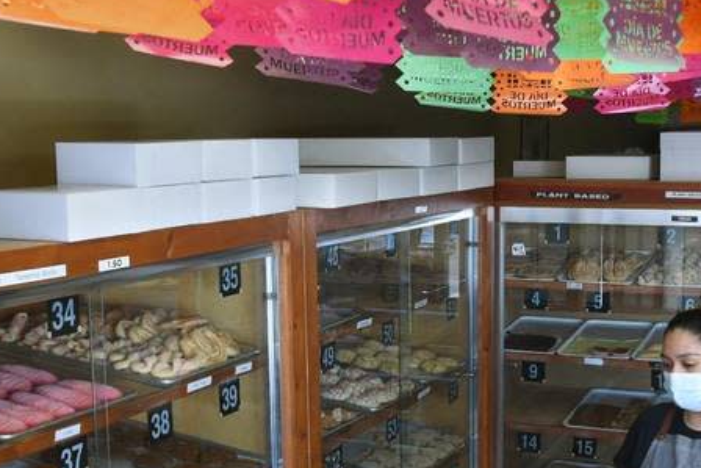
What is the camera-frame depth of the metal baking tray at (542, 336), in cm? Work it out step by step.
Edge pixels: (504, 329), (575, 332)
Real span across the view: about 35.6 cm
Span in the image = sqrt((575 - 504)^2 + (332 - 329)^2) = 71 px
Focal length: about 1100 px
Distance from the camera = focal length * real span / span in the image = 1100 * 35.6 / 71 = 551.5 cm
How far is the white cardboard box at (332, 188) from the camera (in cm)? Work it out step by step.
Edge pixels: (297, 190), (378, 187)
Real span across the view: about 25.6 cm
Span in the image = sqrt((378 - 297)^2 + (190 - 187)^2) = 81 px
Distance from the camera = focal length * real span / span in the image = 1100 * 25.6 / 81 = 347.7 cm
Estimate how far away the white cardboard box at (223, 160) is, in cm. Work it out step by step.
Edge pixels: (201, 160), (253, 160)
Real span across the view: about 14.3 cm
Span in the image = 253 - 201 = 52 px
Distance from the camera = focal length * real span / span in the image = 1100 * 14.3 / 52 = 302.5 cm
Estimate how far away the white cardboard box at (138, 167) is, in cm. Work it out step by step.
Edge pixels: (56, 165), (202, 163)
Real span across the view: about 37.2 cm
Span in the image = sqrt((202 - 56)^2 + (165 - 163)^2) = 146 px
Distance from the camera = focal length * real span / span in the image = 1100 * 37.2 / 146 = 280.3 cm
